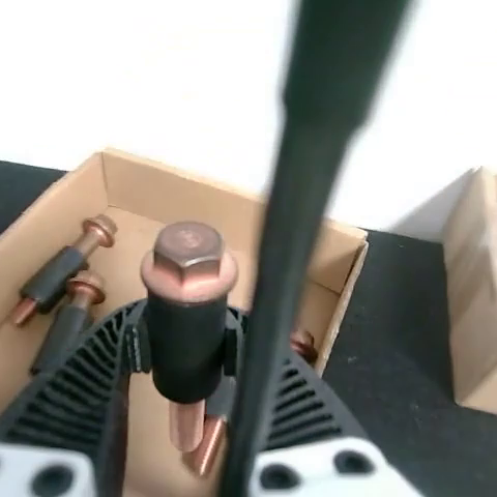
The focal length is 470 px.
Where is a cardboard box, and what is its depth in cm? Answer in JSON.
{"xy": [487, 337], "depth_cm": 21.1}
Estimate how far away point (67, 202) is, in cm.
27.4
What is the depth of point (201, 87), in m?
0.26
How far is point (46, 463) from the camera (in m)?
0.07
